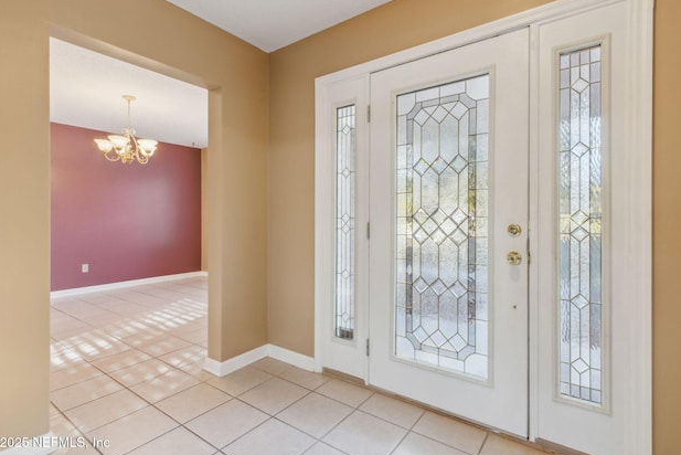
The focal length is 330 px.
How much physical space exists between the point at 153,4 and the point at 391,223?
2040 mm

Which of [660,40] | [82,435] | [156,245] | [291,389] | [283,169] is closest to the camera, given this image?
[660,40]

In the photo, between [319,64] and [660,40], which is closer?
[660,40]

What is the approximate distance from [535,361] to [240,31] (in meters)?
2.92

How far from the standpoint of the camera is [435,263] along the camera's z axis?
2007 millimetres

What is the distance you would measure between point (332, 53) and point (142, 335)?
3252mm

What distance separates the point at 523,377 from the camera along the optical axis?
1.71 metres

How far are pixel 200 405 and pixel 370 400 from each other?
1.09 m

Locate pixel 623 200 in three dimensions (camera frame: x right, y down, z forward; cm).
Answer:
(130, -12, 149)

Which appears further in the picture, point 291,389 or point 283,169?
point 283,169

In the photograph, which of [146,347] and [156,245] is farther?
[156,245]

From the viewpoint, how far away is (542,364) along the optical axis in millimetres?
1667

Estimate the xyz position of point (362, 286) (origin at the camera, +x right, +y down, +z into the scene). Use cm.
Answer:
(16, 42, 229)

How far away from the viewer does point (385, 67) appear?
7.11ft

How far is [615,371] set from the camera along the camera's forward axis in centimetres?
151

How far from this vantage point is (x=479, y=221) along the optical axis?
185cm

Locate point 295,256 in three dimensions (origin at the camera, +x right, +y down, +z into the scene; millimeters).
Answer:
(-372, 240, 2666)

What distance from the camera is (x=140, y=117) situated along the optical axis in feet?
15.2

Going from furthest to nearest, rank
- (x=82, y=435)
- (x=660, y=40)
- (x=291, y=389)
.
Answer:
(x=291, y=389), (x=82, y=435), (x=660, y=40)

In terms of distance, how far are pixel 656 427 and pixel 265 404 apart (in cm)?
200

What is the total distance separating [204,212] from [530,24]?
253 inches

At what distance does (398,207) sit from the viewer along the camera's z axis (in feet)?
6.99

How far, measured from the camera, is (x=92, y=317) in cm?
395
